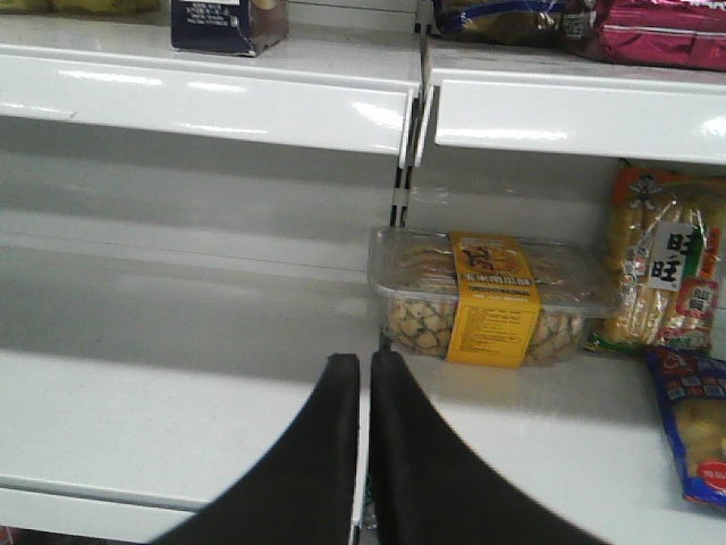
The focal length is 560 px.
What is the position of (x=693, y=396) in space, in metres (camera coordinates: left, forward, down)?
(-0.288, 0.488, 0.123)

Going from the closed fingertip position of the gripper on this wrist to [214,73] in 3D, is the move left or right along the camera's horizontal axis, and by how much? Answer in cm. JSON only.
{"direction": "left", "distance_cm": 6.8}

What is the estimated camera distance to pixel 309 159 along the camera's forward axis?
633mm

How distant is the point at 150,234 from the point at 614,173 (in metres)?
0.54

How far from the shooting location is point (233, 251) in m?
0.69

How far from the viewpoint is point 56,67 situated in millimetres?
264

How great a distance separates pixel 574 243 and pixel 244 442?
41.3 centimetres

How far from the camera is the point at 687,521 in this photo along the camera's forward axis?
1.334 feet

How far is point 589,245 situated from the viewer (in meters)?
0.63

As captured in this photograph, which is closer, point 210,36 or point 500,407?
point 210,36

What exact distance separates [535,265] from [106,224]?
1.669ft

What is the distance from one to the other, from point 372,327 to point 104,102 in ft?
1.32

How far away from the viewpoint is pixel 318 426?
85 millimetres

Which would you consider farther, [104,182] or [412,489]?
[104,182]

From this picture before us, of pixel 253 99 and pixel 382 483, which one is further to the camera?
pixel 253 99

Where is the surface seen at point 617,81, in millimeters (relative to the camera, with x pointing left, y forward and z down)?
(-111, 243, -75)

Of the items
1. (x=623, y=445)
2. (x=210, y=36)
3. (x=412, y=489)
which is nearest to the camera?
(x=412, y=489)

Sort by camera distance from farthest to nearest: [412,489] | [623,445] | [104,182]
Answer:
[104,182] → [623,445] → [412,489]

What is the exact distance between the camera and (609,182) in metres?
0.60

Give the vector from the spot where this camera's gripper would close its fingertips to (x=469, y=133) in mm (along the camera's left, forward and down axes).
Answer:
(-47, 123, -83)

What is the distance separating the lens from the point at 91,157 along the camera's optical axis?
0.66 meters

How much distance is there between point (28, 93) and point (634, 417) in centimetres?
51.8

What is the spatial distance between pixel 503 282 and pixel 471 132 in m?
0.30

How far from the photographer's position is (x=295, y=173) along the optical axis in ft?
2.10

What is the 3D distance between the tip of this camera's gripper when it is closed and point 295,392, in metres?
0.41

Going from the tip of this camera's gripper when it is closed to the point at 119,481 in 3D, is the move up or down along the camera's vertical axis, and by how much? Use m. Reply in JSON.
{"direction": "down", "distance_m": 0.134}

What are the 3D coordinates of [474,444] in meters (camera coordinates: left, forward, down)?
(-0.094, 0.462, 0.156)
